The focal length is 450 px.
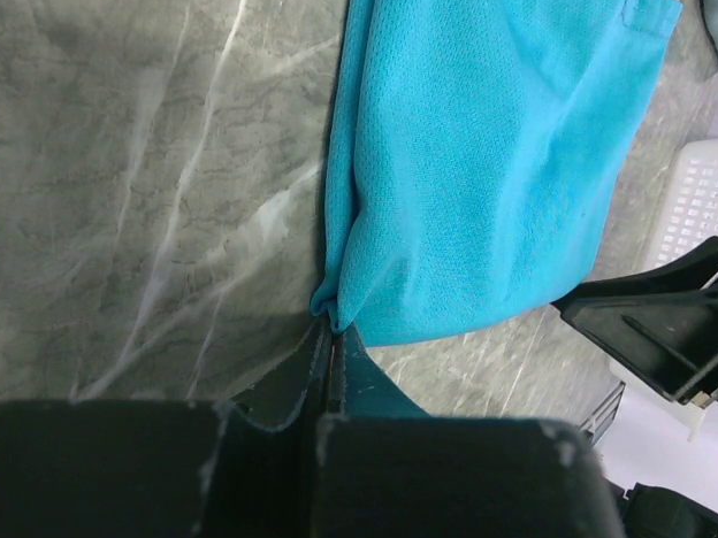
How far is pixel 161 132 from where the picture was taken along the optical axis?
0.10m

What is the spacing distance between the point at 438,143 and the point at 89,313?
0.12 m

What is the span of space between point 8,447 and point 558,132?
0.773ft

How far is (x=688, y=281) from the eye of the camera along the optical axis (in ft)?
0.96

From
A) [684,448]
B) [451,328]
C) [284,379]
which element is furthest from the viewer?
[684,448]

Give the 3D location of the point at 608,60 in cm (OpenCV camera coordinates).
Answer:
(12.7, -10.6, 22.9)

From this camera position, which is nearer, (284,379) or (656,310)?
(284,379)

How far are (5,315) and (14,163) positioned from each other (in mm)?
29

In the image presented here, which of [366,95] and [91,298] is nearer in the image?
[91,298]

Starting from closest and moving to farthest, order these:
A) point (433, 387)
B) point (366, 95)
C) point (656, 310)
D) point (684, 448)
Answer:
point (366, 95) → point (433, 387) → point (656, 310) → point (684, 448)

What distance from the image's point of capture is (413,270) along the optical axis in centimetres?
16.0

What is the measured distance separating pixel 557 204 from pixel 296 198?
0.15m

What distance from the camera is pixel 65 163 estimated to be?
0.280 feet

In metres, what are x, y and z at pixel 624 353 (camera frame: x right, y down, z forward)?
(0.164, 0.052, 0.277)

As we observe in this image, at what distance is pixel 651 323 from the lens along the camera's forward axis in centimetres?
27.1

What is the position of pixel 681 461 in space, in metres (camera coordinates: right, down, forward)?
(0.498, 0.297, 0.690)

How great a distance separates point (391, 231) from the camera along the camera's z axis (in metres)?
0.14

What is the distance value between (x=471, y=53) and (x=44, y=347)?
148 millimetres

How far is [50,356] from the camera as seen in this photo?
0.09 metres

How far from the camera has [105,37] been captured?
0.08 m

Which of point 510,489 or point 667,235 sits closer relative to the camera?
point 510,489

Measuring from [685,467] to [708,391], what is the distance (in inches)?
22.25

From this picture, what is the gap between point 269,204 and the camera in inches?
4.85
